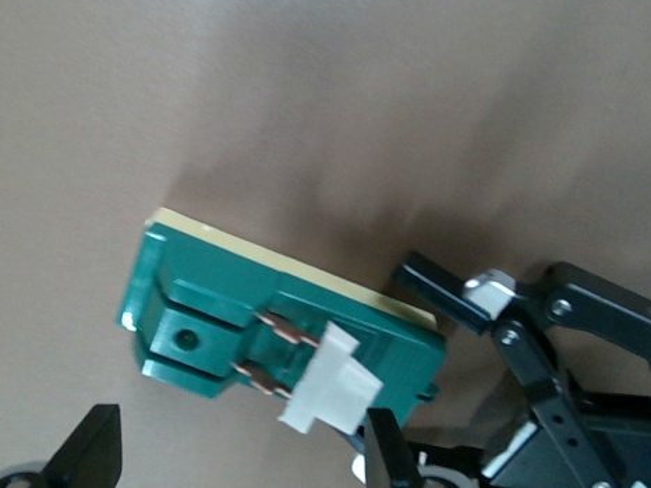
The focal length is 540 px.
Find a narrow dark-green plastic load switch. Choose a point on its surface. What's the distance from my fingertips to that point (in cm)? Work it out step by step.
Where the fingertips would meet: at (246, 430), depth ≈ 16.4 cm
Narrow dark-green plastic load switch: at (225, 311), depth ≈ 18.1 cm
Forward = object depth - fingertip depth = 18.1 - 16.4 = 1.7 cm
Right of the fingertips ≈ -0.8 cm
Down from the fingertips ≈ -3.4 cm
Straight-line distance = √(forward² + right² + down²) = √(1.7² + (-0.8)² + (-3.4)²) = 3.9 cm
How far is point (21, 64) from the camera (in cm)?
19.9
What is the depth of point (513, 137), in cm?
19.3
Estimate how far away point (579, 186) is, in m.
0.197
